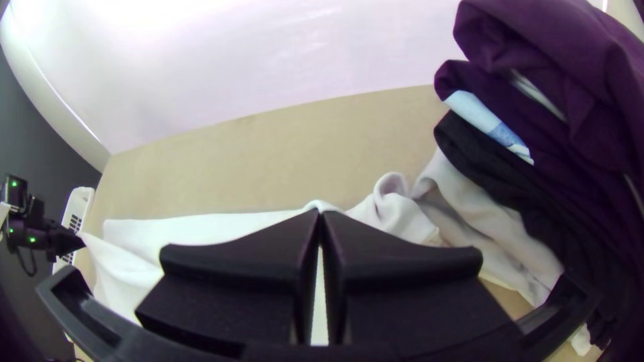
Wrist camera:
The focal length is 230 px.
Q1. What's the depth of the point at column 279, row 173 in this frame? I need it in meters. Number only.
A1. 0.285

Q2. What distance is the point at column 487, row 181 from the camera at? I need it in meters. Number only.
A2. 0.124

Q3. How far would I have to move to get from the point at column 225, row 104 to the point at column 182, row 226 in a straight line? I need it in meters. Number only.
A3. 0.330

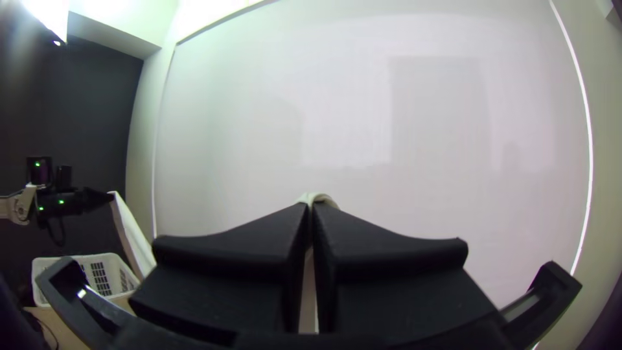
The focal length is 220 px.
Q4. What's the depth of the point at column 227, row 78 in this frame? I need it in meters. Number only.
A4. 0.810

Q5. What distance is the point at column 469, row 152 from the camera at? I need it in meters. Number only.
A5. 0.456

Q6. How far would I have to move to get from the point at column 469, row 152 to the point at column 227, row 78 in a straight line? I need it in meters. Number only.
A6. 0.860

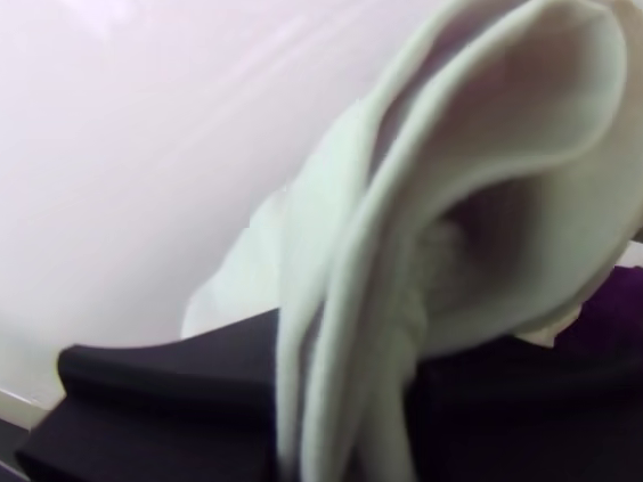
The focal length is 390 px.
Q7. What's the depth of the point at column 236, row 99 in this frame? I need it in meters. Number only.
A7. 0.397

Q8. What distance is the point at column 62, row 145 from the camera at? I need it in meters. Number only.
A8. 0.389

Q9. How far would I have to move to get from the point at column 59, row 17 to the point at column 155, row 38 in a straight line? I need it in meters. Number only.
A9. 0.113

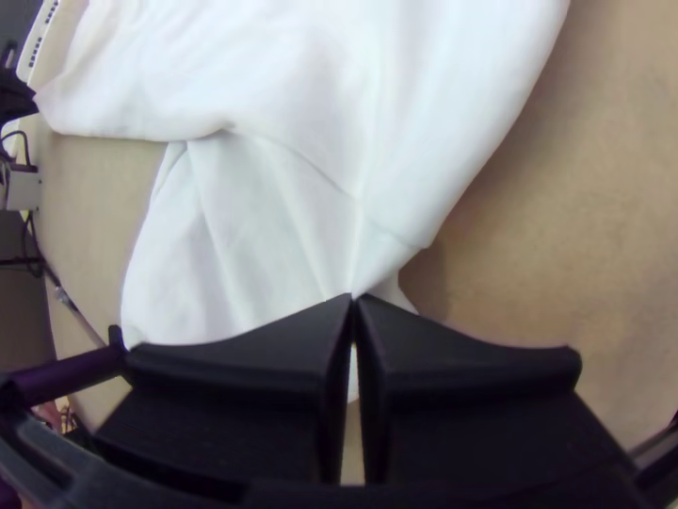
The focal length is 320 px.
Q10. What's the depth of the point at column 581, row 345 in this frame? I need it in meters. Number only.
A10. 0.110

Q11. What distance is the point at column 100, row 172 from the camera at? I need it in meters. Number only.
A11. 0.226

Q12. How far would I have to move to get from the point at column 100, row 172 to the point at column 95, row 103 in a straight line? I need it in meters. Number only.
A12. 0.068

